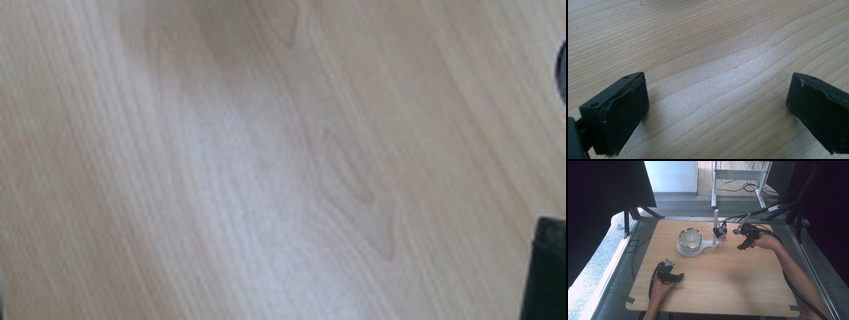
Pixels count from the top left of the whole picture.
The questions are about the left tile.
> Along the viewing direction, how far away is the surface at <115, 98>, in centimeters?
24.6 cm
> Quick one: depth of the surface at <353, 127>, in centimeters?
27.2 cm
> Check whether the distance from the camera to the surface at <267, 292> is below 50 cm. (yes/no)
Yes
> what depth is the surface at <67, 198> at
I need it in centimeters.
23.5 cm
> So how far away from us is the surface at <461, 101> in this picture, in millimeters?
288 mm
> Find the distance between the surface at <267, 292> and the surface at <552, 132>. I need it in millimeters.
150 mm
